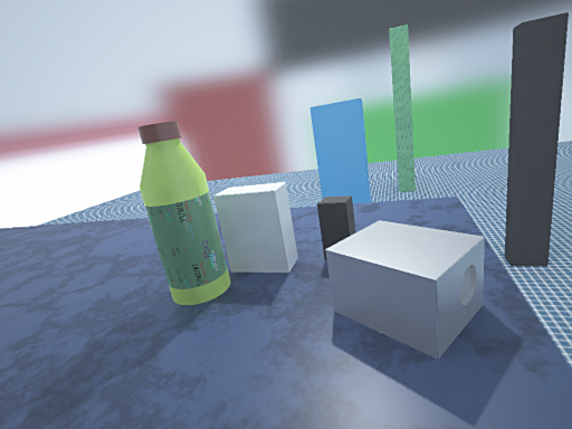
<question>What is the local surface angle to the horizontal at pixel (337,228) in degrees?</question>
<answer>90 deg</answer>
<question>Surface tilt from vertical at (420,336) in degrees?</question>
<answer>0 deg</answer>
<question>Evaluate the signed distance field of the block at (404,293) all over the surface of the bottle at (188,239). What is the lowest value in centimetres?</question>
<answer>10.1 cm</answer>
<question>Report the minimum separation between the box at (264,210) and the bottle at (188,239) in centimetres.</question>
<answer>0.7 cm</answer>
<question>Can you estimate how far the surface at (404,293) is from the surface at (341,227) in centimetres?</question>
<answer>11.7 cm</answer>
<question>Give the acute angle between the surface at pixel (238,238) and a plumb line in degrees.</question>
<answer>0 deg</answer>
